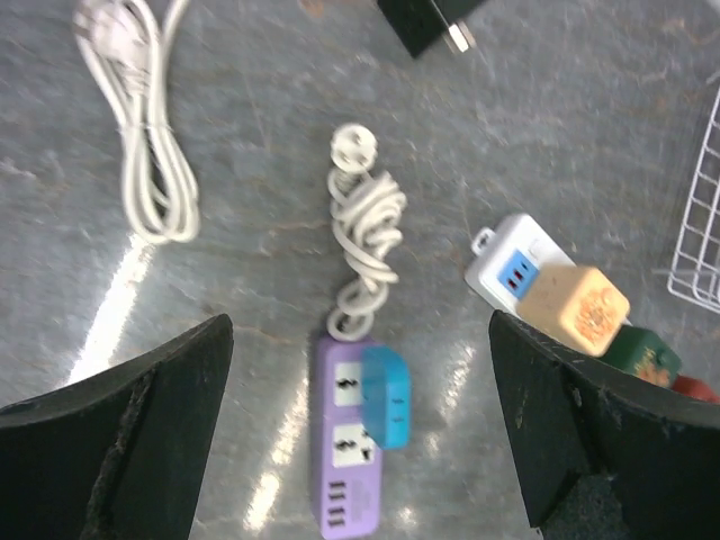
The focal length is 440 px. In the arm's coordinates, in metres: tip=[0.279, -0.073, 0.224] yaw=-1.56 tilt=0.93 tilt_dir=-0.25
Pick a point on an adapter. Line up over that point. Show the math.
Adapter: at (386, 374)
Where the gripper would land: (274, 296)
Gap right in the image ≈ 0.061 m
Gap up in the image ≈ -0.048 m
Image right, in the arm's axes = (cos(yaw), sin(yaw)) = (cos(-1.56), sin(-1.56)) = (0.011, -1.000)
Image up, in the arm's axes = (-sin(yaw), cos(yaw)) = (1.000, 0.011)
Move = gap right × image right + gap up × image up = 0.061 × (0.011, -1.000) + (-0.048) × (1.000, 0.011) = (-0.047, -0.062) m
New position = tip + move = (0.279, -0.073) + (-0.047, -0.062) = (0.232, -0.135) m
Distance to move = √((-0.047)² + (-0.062)²) = 0.078 m
Already lined up (within 0.02 m)? 0.078 ≥ 0.02, so no
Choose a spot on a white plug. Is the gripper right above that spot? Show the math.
White plug: at (513, 252)
Where the gripper would land: (274, 296)
Gap right in the image ≈ 0.203 m
Gap up in the image ≈ 0.037 m
Image right, in the arm's axes = (cos(yaw), sin(yaw)) = (cos(-1.56), sin(-1.56)) = (0.011, -1.000)
Image up, in the arm's axes = (-sin(yaw), cos(yaw)) = (1.000, 0.011)
Move = gap right × image right + gap up × image up = 0.203 × (0.011, -1.000) + 0.037 × (1.000, 0.011) = (0.039, -0.203) m
New position = tip + move = (0.279, -0.073) + (0.039, -0.203) = (0.318, -0.276) m
Distance to move = √(0.039² + (-0.203)²) = 0.207 m
Lined up (within 0.02 m)? 0.207 ≥ 0.02, so no
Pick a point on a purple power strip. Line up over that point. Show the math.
Purple power strip: at (345, 456)
Where the gripper would land: (274, 296)
Gap right in the image ≈ 0.052 m
Gap up in the image ≈ -0.125 m
Image right, in the arm's axes = (cos(yaw), sin(yaw)) = (cos(-1.56), sin(-1.56)) = (0.011, -1.000)
Image up, in the arm's axes = (-sin(yaw), cos(yaw)) = (1.000, 0.011)
Move = gap right × image right + gap up × image up = 0.052 × (0.011, -1.000) + (-0.125) × (1.000, 0.011) = (-0.124, -0.053) m
New position = tip + move = (0.279, -0.073) + (-0.124, -0.053) = (0.155, -0.126) m
Distance to move = √((-0.124)² + (-0.053)²) = 0.135 m
Already lined up (within 0.02 m)? 0.135 ≥ 0.02, so no
